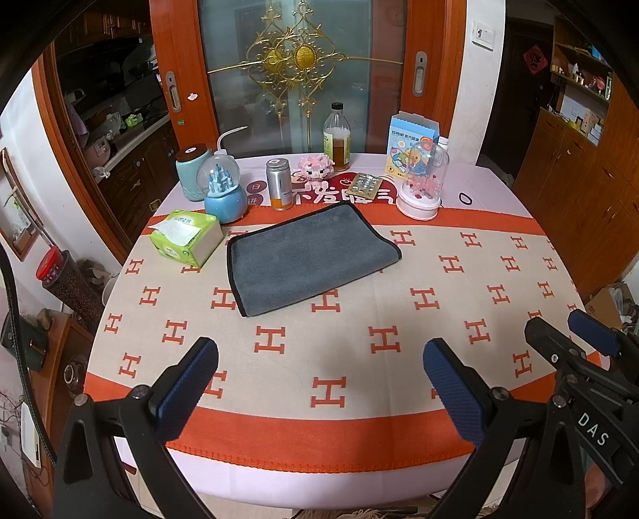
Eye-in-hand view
Measure the grey towel at (308, 256) for me, longest side. Answer in meters. -> 0.294 m.
How far is the H-patterned tablecloth at (320, 359) from me, looking through this camera? Answer in meters. -> 0.337 m.
Which one's further back, the blue snow globe at (224, 192) or the green tissue pack at (186, 238)? -> The blue snow globe.
the depth at the metal can at (279, 184)? Answer in meters. -> 0.497 m.
The bottle at (338, 138) from the H-patterned tablecloth at (320, 359), distance? Answer in meters. -> 0.533 m.
Which is more close to camera, the bottle at (338, 138) or the grey towel at (308, 256)? -> The grey towel.
Looking at this photo, what's the depth of the domed pink toy at (423, 184)? Answer in meters. -> 0.472 m.
